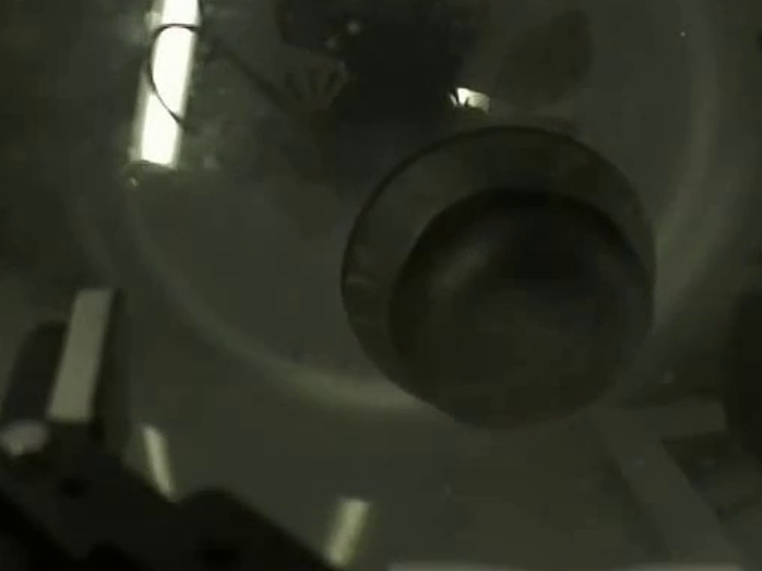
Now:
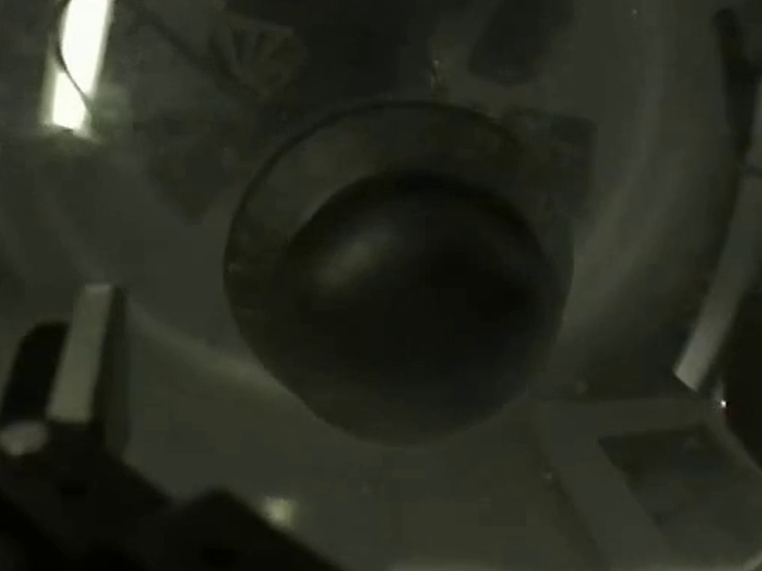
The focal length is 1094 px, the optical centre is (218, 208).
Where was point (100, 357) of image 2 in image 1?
on the gripper
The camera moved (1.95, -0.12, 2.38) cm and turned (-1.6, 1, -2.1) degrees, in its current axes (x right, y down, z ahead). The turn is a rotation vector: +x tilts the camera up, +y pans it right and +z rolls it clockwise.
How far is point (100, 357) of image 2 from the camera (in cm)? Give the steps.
Match in image 1: it moves with the camera, so can't triangulate
Depth: about 13.5 cm
